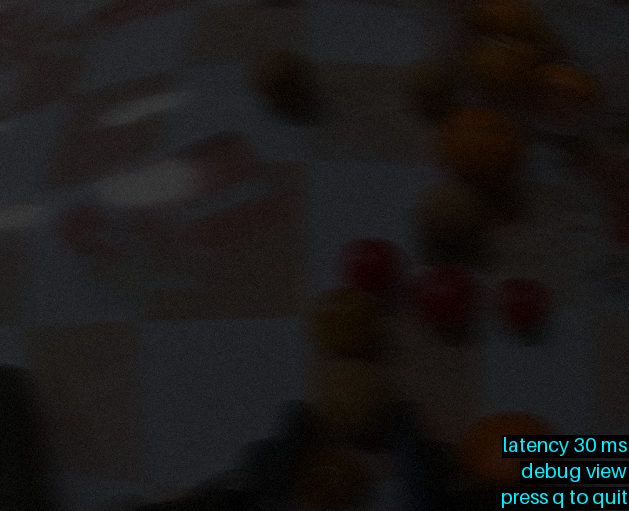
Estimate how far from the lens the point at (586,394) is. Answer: About 125 millimeters.
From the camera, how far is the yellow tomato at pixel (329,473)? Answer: 105 millimeters or so.
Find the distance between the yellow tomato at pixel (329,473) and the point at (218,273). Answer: Looks like 83 millimeters.
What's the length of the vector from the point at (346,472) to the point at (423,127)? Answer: I get 149 millimeters.
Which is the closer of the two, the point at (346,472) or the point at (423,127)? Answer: The point at (346,472), by the look of it.
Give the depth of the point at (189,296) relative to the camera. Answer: Estimated at 133 millimeters.
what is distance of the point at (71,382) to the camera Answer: Estimated at 122 millimeters.
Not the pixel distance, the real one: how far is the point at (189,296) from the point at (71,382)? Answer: Somewhere around 66 millimeters.
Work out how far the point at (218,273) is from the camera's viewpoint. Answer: Approximately 136 millimeters.
